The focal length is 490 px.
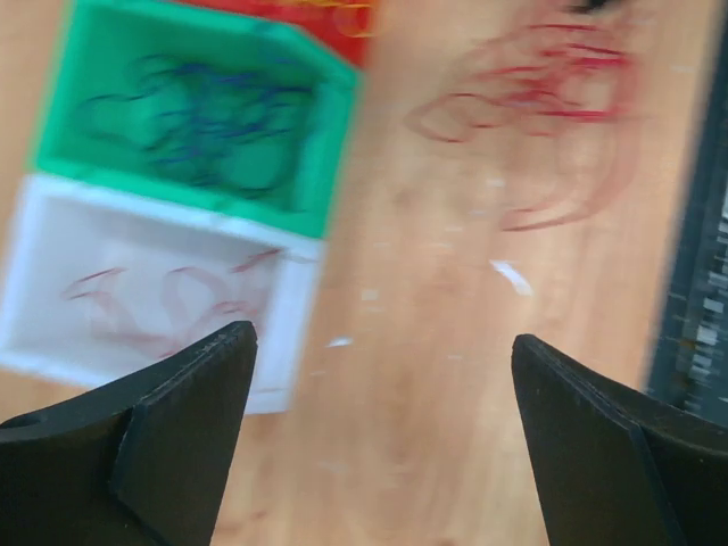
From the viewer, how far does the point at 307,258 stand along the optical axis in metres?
0.334

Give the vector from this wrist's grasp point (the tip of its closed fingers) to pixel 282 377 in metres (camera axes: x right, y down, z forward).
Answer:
(-0.060, 0.051, 0.187)

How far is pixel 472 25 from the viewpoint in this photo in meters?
0.371

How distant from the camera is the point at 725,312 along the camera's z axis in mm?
350

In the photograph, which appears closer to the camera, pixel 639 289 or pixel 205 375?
pixel 205 375

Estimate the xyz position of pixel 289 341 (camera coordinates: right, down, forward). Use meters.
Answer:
(-0.050, 0.047, 0.336)

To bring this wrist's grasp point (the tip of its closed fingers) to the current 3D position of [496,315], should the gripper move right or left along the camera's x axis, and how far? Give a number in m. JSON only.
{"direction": "right", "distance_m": 0.093}

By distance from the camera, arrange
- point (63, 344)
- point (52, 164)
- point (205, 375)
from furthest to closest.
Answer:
1. point (63, 344)
2. point (52, 164)
3. point (205, 375)

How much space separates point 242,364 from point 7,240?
0.350 meters

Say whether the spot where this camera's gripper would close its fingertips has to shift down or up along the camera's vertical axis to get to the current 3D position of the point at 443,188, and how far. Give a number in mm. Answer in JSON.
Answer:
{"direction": "up", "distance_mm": 84}

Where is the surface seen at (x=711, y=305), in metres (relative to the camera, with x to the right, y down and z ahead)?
(0.259, 0.024, 0.351)

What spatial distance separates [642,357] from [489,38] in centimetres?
26.6

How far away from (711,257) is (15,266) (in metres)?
0.475

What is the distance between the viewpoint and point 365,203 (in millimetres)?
371

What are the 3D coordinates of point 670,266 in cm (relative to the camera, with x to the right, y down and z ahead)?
(22.8, -0.5, 35.4)

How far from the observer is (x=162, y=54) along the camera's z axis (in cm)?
36.1

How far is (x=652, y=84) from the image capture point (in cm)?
35.9

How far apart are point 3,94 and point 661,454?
19.31 inches

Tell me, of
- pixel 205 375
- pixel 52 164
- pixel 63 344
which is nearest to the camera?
pixel 205 375

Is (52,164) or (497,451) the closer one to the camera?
(52,164)

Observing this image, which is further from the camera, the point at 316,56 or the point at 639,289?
the point at 639,289

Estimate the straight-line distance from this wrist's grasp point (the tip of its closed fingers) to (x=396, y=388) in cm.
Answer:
22.6

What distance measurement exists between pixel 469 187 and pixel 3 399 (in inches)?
15.45

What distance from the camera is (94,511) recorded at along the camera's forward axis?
0.071 metres

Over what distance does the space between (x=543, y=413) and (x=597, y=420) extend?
0.097 feet

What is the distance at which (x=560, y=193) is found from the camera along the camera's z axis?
1.185 feet

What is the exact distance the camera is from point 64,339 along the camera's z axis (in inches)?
13.49
